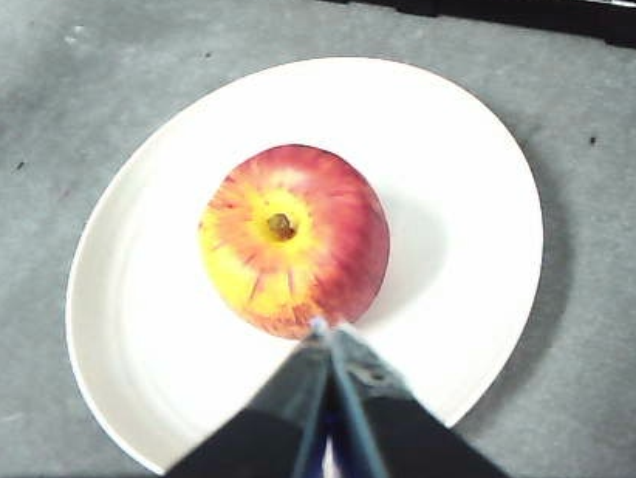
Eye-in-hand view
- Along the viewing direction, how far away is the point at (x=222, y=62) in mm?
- Approx. 391 mm.
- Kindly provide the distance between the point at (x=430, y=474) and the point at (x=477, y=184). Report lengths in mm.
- Approx. 220 mm.
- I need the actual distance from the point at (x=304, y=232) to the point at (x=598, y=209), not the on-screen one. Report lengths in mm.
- Approx. 127 mm.
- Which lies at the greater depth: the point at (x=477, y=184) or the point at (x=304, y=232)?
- The point at (x=477, y=184).
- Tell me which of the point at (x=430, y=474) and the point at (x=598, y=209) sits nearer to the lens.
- The point at (x=430, y=474).
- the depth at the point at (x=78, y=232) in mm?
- Approx. 356 mm.
